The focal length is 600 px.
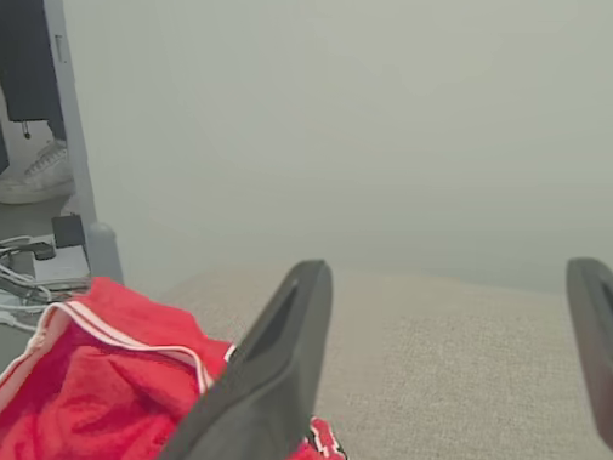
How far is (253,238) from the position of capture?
901 mm

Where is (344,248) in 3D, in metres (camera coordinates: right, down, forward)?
(0.054, 0.026, 0.853)

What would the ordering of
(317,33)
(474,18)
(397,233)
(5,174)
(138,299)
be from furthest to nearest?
(5,174), (397,233), (317,33), (474,18), (138,299)

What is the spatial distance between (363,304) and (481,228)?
347 millimetres

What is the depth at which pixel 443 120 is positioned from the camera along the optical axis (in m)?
0.733

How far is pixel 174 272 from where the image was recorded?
976 mm

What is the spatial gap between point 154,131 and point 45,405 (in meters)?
0.632

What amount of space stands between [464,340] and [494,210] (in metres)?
0.378

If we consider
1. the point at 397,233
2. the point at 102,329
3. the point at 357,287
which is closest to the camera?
the point at 102,329

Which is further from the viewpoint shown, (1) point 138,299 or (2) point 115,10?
(2) point 115,10

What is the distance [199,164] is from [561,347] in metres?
0.611

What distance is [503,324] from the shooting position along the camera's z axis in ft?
1.413

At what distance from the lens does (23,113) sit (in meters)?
1.645

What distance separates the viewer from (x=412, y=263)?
0.821 metres

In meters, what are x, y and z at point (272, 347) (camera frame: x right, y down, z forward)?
(-0.004, 0.017, 0.088)

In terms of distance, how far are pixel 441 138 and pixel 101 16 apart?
46.3 cm

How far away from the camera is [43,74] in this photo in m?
1.577

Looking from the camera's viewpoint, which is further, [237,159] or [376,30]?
[237,159]

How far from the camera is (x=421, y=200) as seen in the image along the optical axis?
78.4 centimetres

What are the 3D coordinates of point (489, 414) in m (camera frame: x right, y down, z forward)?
(0.105, 0.108, 0.332)

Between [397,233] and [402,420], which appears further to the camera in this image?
[397,233]

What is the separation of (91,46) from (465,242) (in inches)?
21.83

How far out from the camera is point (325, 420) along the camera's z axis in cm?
34.7
